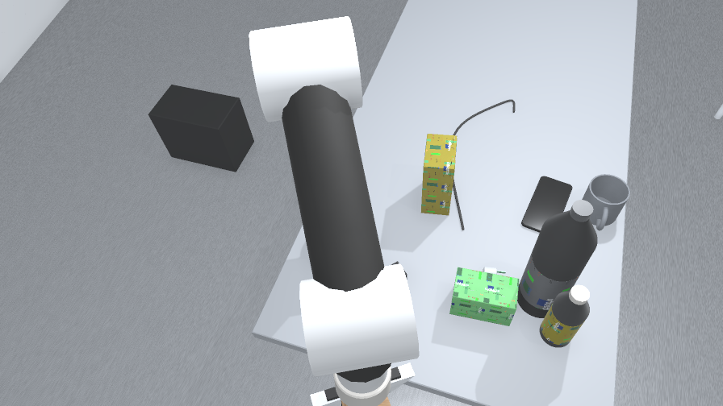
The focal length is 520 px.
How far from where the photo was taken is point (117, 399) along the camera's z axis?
1892mm

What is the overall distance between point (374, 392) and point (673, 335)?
1.708m

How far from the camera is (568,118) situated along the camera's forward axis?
1.313 m

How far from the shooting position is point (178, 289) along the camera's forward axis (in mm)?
2140

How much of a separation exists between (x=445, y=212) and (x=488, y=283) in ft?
0.750

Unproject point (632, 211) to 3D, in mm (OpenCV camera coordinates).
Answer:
(1153, 36, 2221)

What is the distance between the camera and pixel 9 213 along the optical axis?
242.8 centimetres

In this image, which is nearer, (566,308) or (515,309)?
(566,308)

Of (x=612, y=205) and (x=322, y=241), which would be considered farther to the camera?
(x=612, y=205)

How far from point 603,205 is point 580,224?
32.0 cm

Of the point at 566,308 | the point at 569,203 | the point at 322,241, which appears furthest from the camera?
the point at 569,203

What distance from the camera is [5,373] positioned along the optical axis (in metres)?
1.977

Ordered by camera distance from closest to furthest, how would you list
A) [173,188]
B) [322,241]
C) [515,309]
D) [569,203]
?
[322,241] → [515,309] → [569,203] → [173,188]

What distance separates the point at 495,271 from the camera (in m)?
1.047

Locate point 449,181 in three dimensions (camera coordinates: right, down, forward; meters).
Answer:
(0.179, -0.044, 1.066)

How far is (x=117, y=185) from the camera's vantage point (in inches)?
97.92

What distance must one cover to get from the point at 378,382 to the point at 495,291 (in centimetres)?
40.8

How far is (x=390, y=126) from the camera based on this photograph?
133.6 cm

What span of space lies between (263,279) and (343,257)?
1665mm

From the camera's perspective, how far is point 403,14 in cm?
160.7

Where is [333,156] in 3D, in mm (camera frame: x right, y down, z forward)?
(-30, -50, 556)

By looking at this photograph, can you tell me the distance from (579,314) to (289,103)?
0.612m
